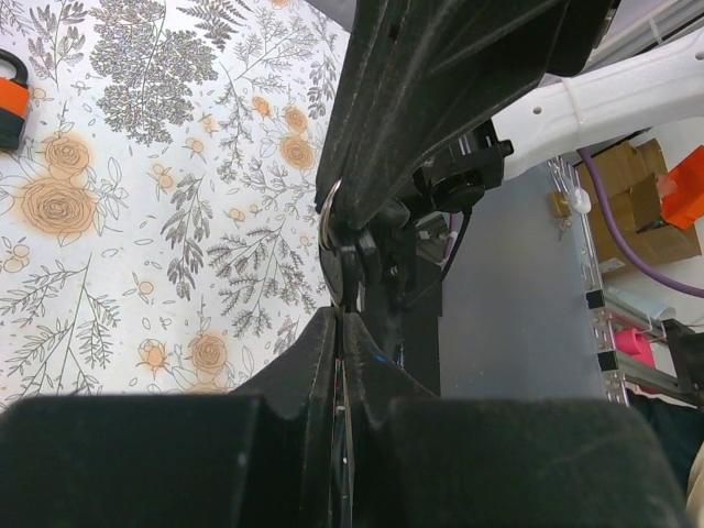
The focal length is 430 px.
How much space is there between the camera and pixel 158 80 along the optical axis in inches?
14.33

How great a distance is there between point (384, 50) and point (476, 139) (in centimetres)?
30.8

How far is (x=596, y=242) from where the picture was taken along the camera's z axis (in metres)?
1.93

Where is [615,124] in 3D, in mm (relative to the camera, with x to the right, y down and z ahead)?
(223, -117, 350)

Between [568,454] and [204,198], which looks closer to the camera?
[568,454]

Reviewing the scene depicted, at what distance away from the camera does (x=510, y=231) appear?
64.8 cm

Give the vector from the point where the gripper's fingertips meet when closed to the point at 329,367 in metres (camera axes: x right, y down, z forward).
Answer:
(-0.002, 0.004, -0.054)

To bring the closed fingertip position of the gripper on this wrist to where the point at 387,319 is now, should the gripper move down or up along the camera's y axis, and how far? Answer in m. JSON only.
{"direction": "down", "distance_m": 0.034}

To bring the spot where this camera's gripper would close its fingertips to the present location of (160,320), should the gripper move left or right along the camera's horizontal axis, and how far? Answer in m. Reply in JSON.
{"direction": "left", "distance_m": 0.127}

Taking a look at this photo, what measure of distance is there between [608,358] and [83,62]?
78.4 cm

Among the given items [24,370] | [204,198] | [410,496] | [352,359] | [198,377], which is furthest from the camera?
[204,198]

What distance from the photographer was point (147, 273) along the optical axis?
30.7 cm

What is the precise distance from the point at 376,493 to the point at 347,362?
2.10 inches

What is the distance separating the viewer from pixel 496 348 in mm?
531

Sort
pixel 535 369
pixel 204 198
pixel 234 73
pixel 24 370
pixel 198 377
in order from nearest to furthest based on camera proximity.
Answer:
1. pixel 24 370
2. pixel 198 377
3. pixel 204 198
4. pixel 234 73
5. pixel 535 369

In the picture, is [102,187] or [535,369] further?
[535,369]

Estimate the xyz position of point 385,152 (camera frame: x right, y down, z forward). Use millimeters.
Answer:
(9, -25, 95)

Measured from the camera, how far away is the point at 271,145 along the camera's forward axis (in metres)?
0.42

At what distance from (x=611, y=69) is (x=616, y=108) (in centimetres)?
3.5

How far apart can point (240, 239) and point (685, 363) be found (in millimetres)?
901

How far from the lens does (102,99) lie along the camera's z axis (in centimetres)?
32.8

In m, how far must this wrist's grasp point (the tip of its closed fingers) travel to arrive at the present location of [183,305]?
0.20

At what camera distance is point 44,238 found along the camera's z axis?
0.901 feet

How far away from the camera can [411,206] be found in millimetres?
448

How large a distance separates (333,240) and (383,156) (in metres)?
0.02

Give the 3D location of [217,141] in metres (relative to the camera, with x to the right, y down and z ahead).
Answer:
(-0.111, -0.112, 0.379)

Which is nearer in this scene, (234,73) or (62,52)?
(62,52)
